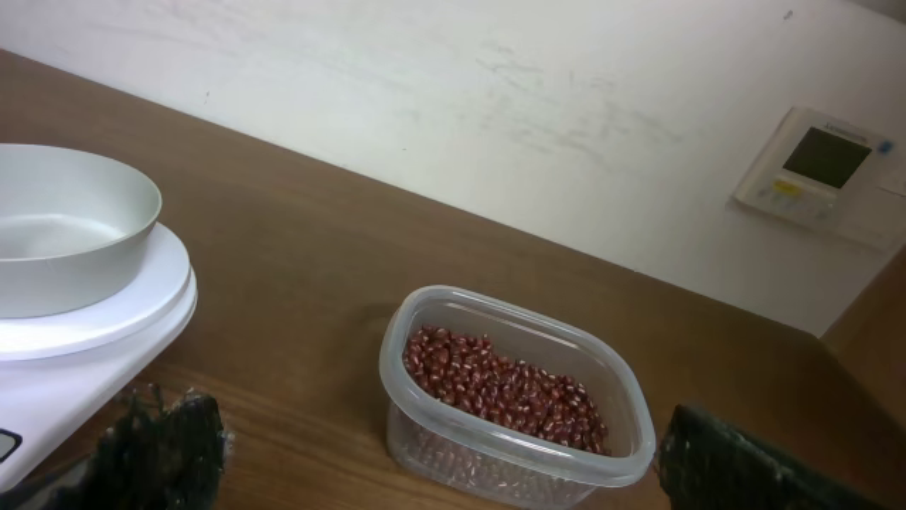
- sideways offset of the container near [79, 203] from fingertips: left by 239 mm
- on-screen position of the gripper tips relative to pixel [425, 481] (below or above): above
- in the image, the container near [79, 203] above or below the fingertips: above
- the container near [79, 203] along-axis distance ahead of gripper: 206 mm
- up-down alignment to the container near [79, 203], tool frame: down by 21 mm
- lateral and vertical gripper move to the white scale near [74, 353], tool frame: left by 198 mm / down by 76 mm
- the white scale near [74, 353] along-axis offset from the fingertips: 123 mm
